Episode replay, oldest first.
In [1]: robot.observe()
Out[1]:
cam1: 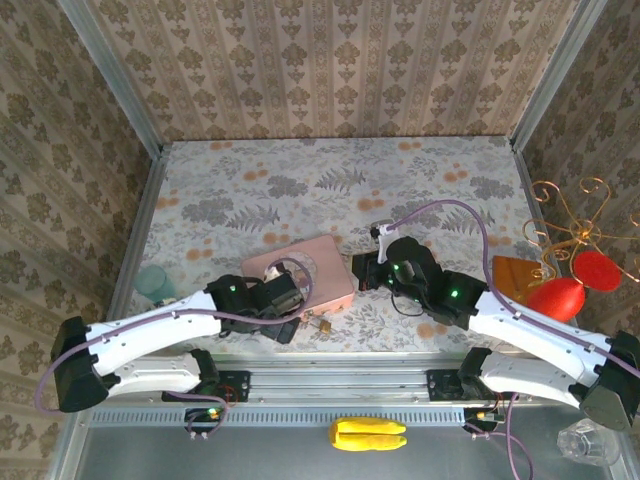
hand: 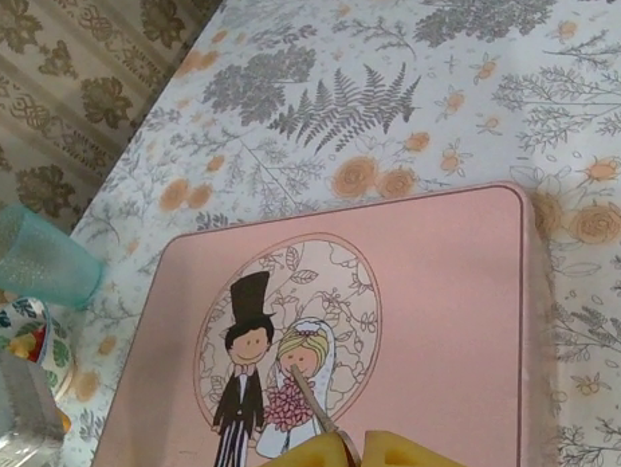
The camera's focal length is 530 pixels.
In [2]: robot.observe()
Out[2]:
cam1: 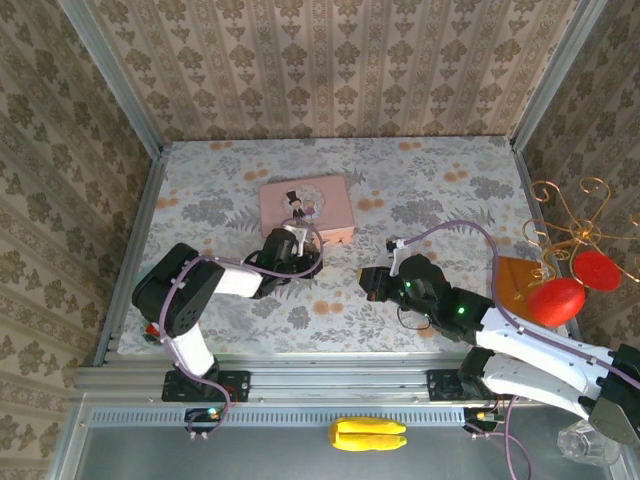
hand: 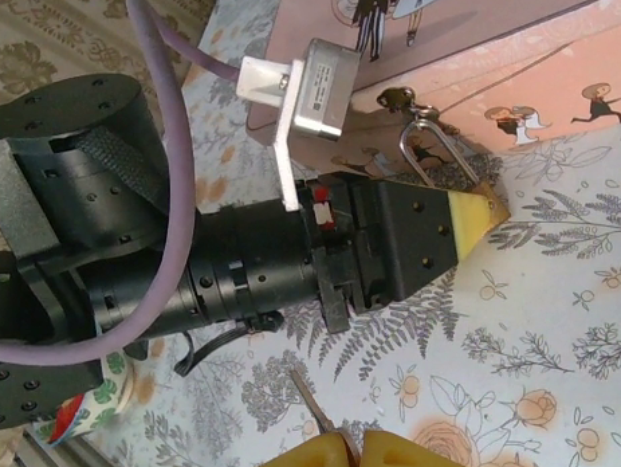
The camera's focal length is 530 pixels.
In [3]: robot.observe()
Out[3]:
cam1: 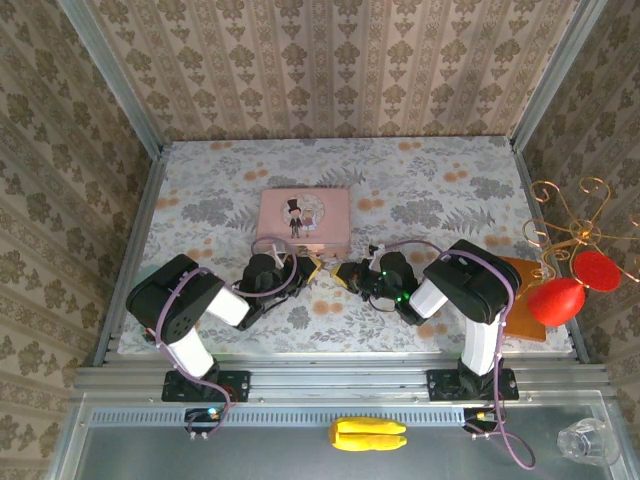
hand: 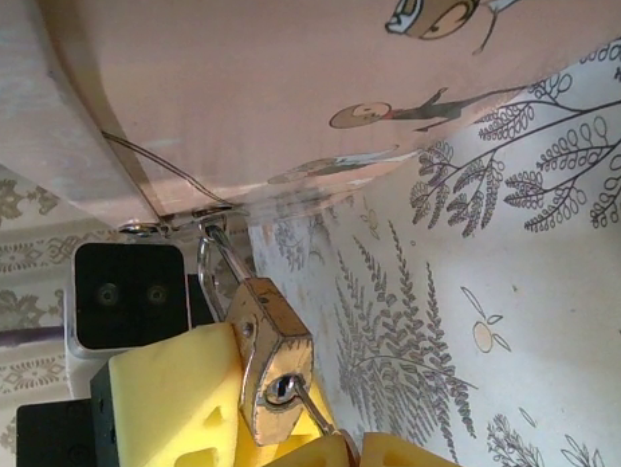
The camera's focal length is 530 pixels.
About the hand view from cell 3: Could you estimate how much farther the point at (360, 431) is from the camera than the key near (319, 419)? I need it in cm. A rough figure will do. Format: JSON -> {"value_cm": 13}
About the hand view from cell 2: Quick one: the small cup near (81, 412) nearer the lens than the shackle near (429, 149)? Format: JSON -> {"value": false}
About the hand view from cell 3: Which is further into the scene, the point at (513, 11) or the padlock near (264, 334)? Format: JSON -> {"value": "padlock near (264, 334)"}
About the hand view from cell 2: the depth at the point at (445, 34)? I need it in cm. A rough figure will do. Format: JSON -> {"value_cm": 25}
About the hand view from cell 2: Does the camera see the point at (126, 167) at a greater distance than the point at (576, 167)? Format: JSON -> {"value": false}
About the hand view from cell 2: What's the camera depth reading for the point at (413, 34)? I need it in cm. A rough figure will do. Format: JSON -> {"value_cm": 26}
